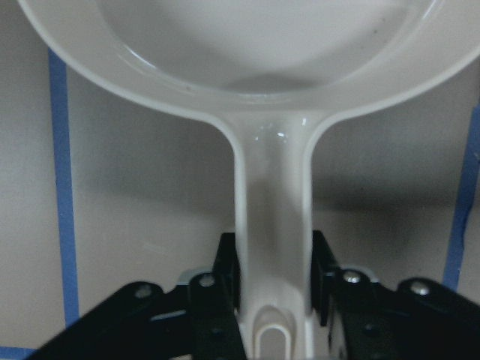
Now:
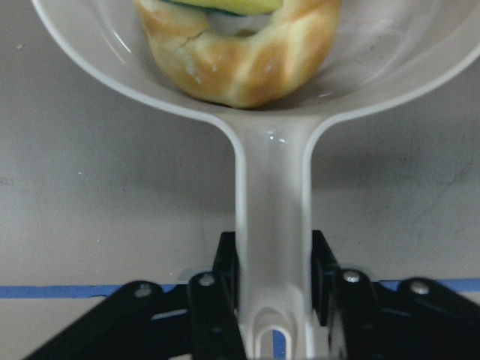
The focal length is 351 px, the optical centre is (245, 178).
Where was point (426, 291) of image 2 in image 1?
on the gripper
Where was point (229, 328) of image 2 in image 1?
on the gripper
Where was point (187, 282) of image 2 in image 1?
on the gripper
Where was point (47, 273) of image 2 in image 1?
hidden
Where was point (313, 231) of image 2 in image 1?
on the gripper
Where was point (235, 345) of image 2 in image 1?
on the gripper
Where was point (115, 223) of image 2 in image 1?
hidden
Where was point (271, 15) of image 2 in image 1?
out of view
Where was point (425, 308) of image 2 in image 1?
on the gripper
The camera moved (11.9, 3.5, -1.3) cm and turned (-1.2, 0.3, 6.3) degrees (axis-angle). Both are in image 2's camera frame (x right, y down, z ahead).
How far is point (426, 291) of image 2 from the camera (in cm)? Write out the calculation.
In image 1: it moves with the camera, so can't triangulate
Depth by eye ≈ 10.3 cm
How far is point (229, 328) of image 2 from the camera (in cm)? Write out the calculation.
In image 1: it moves with the camera, so can't triangulate
Depth by eye ≈ 8.6 cm
